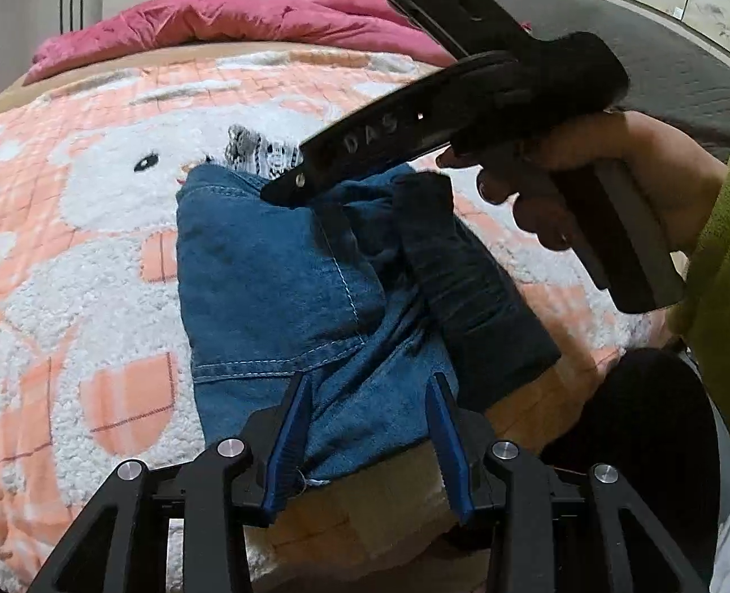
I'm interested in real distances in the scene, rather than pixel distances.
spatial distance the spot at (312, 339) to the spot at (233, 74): 0.542 m
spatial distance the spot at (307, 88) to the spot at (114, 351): 0.455 m
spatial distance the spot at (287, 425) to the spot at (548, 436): 0.195 m
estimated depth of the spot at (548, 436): 0.201 m
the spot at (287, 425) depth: 0.089 m
